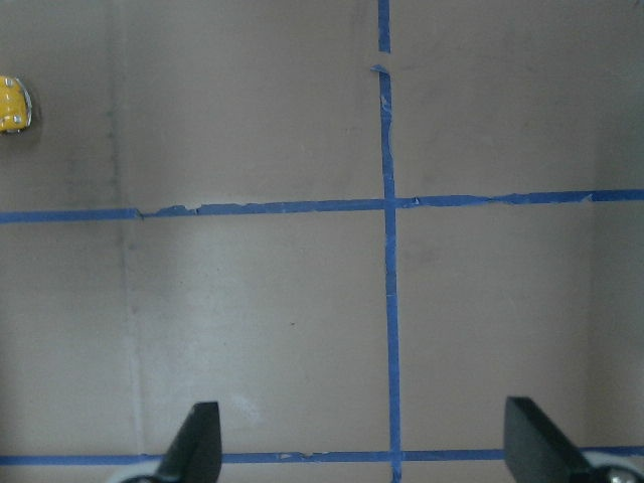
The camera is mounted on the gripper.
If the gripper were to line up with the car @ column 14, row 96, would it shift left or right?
Left.
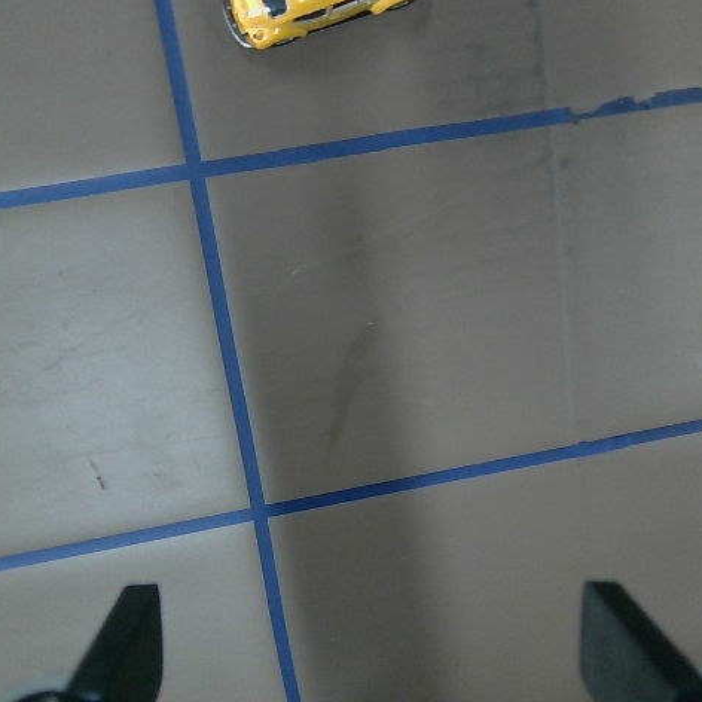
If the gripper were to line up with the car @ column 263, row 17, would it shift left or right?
Left.
